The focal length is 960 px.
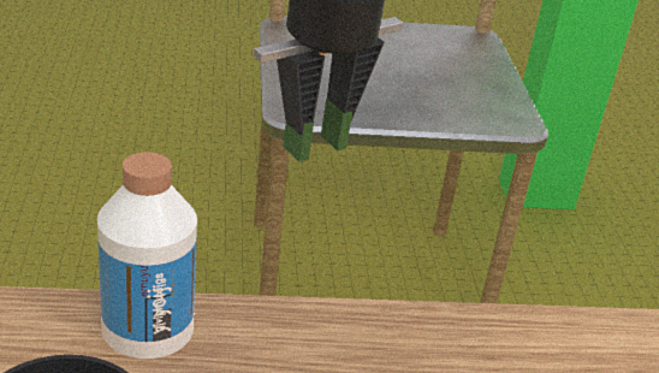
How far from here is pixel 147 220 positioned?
1.906ft

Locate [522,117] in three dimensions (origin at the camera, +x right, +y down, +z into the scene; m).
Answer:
(0.299, -0.107, 1.522)

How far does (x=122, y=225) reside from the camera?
582mm

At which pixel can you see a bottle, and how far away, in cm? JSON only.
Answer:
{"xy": [147, 261], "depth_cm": 58.6}

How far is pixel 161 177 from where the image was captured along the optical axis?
0.577 meters

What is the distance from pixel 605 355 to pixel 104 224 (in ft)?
1.181

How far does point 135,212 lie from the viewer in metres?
0.581

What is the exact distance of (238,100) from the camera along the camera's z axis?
2.453 metres

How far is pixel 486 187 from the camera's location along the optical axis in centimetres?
222.2

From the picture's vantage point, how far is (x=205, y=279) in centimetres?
182.8

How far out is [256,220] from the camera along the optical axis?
1983mm

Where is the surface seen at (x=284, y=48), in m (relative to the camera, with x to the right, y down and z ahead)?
(-0.026, -0.080, 0.561)

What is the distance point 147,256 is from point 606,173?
190.8 cm
